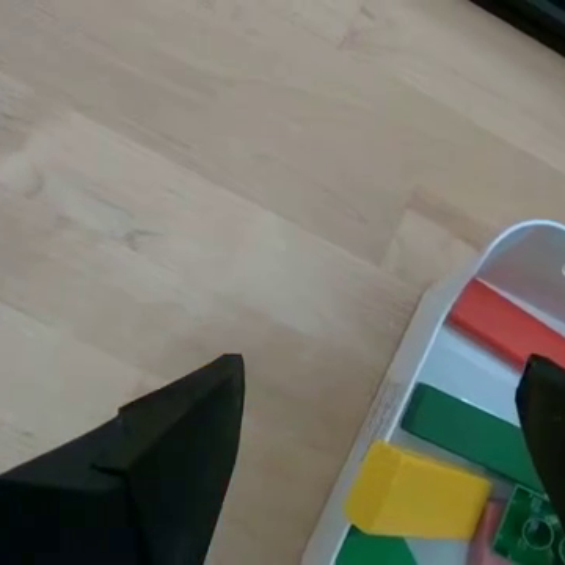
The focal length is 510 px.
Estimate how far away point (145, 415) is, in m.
0.074
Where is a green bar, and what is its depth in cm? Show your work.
Pixel: (441, 418)
Endpoints: (469, 459), (490, 415)
Size in pixels = √((490 - 469)² + (459 - 415)²) = 49 px
True size ≈ 2.3 cm
Depth = focal length × true size / size in pixels = 510 × 2.3 / 49 = 23.9 cm
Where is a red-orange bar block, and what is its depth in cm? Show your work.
Pixel: (487, 316)
Endpoints: (505, 360), (534, 317)
Size in pixels = √((534 - 505)² + (360 - 317)²) = 52 px
True size ≈ 2.5 cm
Depth = focal length × true size / size in pixels = 510 × 2.5 / 52 = 24.5 cm
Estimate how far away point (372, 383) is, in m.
0.250
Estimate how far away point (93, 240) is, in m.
0.235
